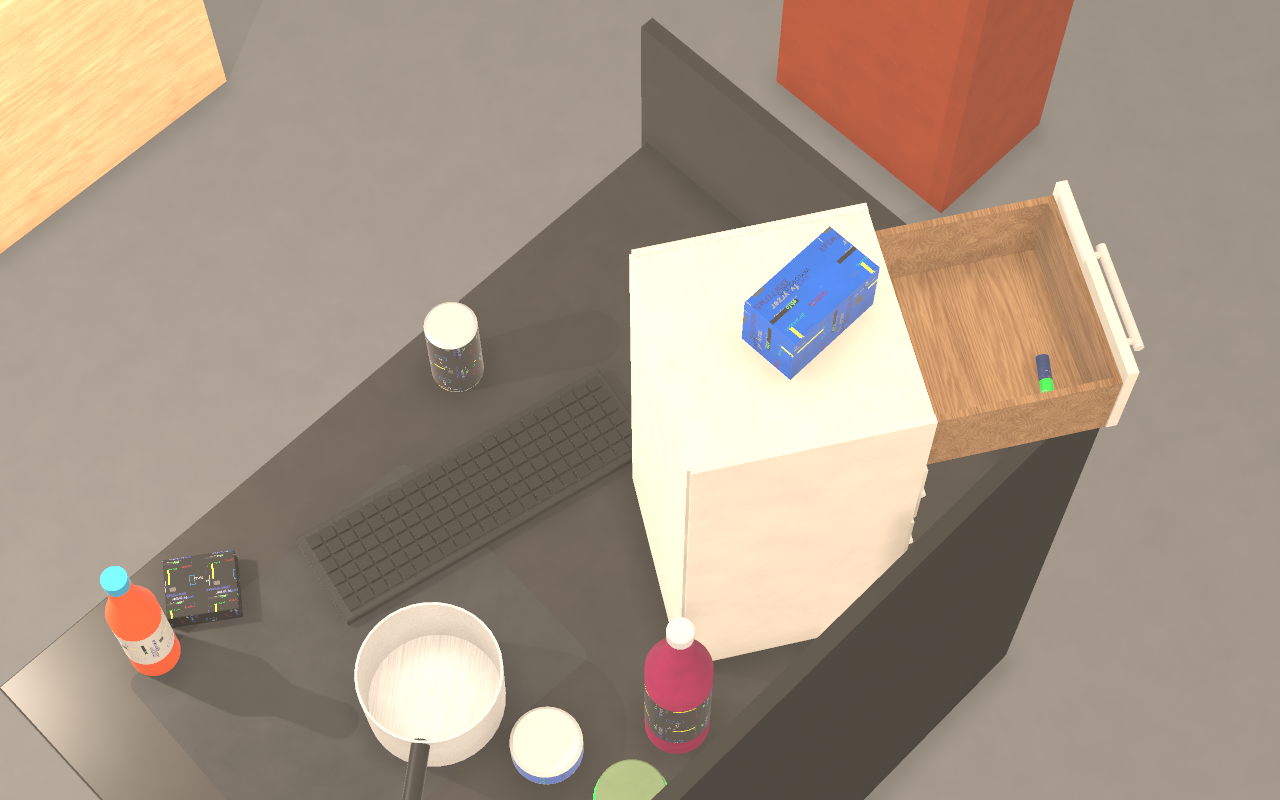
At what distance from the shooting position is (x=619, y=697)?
2.606 metres

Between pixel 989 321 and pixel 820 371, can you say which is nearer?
pixel 820 371

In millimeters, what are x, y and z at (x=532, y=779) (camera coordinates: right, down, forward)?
(-124, 437, 2548)

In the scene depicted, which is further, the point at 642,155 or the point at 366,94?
the point at 366,94

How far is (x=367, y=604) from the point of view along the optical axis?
2645 millimetres

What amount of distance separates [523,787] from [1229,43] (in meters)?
1.970

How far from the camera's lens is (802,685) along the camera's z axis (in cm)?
229.4

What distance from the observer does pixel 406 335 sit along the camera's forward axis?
3518 mm

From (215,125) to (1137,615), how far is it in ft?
5.568

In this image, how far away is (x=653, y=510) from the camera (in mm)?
2554

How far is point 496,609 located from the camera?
2657 millimetres

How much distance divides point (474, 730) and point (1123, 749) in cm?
113.9

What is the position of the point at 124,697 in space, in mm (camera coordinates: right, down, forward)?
(-608, 351, 2608)

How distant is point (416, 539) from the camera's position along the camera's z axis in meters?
2.683

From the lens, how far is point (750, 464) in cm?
215.0

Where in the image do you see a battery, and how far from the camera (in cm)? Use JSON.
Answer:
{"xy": [1044, 373], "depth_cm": 231.9}

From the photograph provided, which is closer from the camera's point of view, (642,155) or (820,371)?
(820,371)

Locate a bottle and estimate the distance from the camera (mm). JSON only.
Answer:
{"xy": [139, 624], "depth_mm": 2491}

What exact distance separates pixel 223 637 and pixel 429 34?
1465 mm
